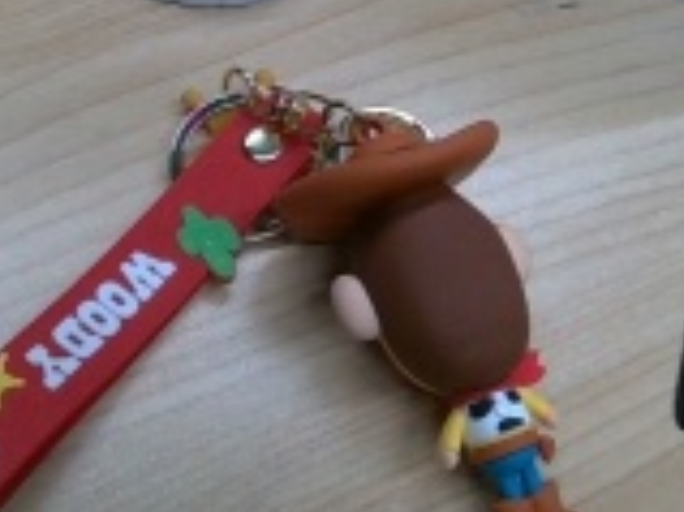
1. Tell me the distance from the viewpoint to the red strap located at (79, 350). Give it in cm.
Estimated at 15 centimetres.
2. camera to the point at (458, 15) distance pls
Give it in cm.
22 centimetres.
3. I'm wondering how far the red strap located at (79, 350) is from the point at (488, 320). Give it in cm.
About 7 centimetres.
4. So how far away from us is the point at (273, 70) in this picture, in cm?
About 20 centimetres.
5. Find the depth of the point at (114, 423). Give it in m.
Roughly 0.15 metres.
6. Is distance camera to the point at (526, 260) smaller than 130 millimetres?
No
